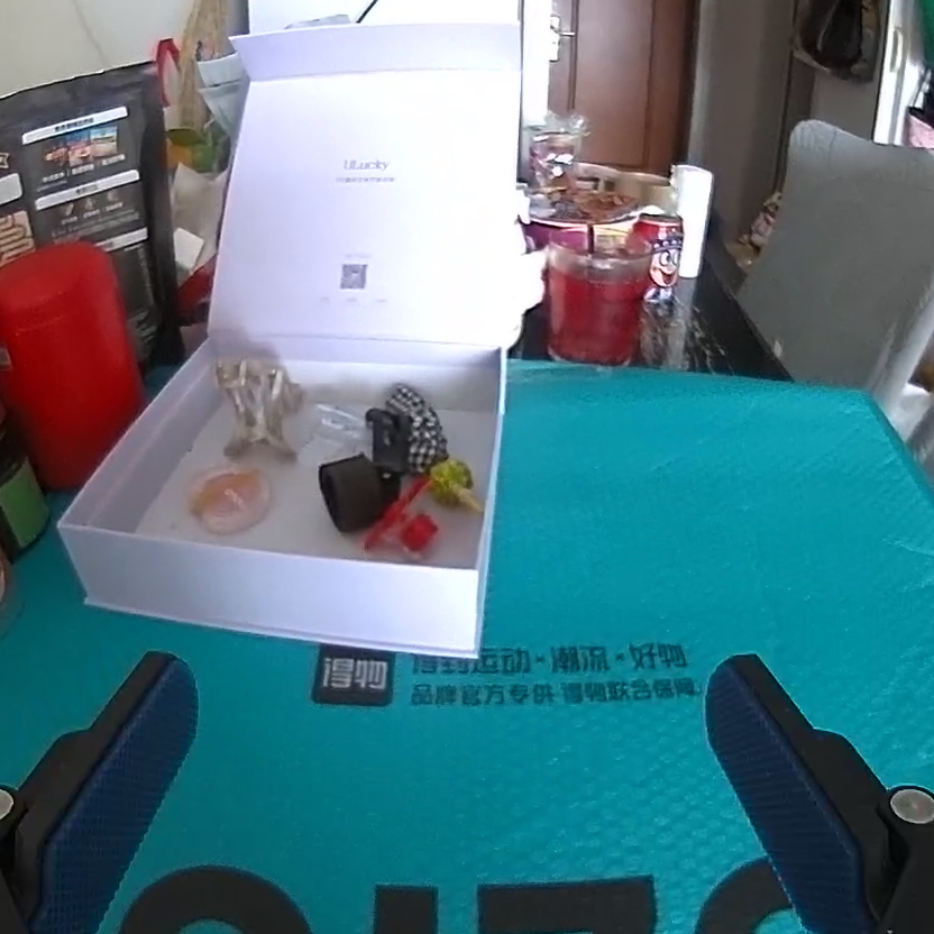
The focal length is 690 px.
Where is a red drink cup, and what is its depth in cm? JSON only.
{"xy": [594, 287], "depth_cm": 51.8}
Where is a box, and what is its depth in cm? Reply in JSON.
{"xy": [369, 257], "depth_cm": 47.5}
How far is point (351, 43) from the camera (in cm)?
44.7
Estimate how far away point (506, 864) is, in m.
0.240
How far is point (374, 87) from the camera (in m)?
0.478
